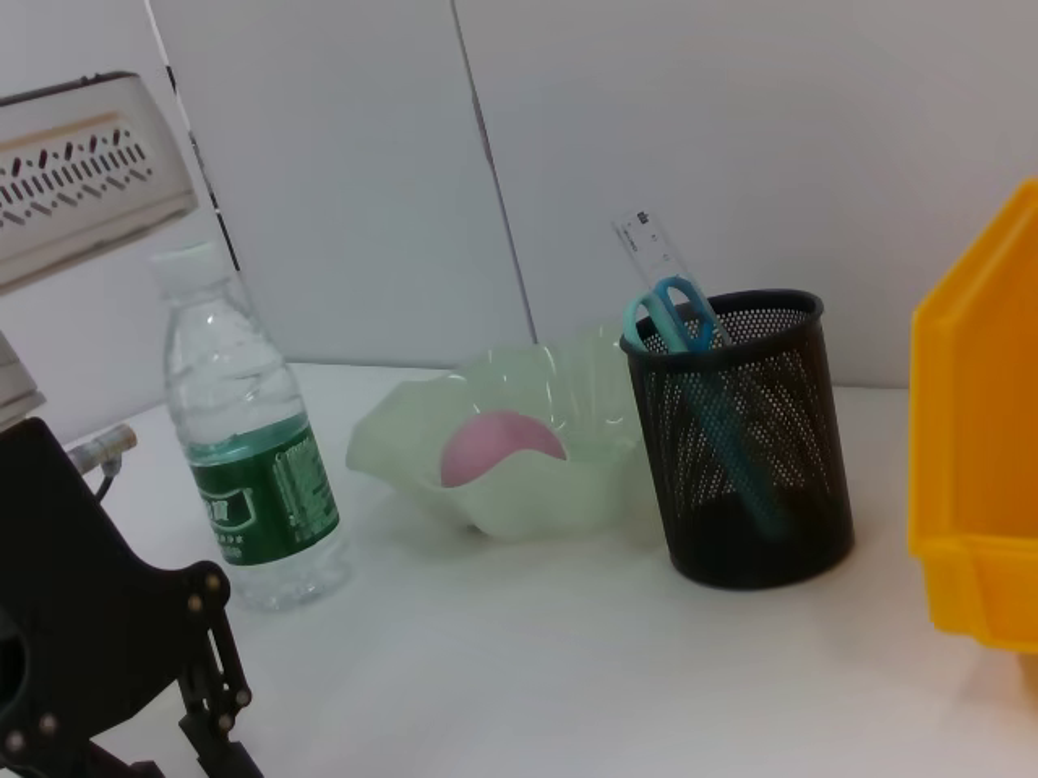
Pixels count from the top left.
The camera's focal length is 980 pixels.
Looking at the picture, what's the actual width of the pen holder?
Probably around 7.7 centimetres.
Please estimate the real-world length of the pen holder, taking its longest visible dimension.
close to 13.2 centimetres
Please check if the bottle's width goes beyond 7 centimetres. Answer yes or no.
no
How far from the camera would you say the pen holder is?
It's roughly 37.9 centimetres from the lens.
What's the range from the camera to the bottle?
About 45.7 centimetres.
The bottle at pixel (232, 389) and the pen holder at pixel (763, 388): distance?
About 24.1 centimetres apart.
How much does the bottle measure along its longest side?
Around 17.7 centimetres, longest side.
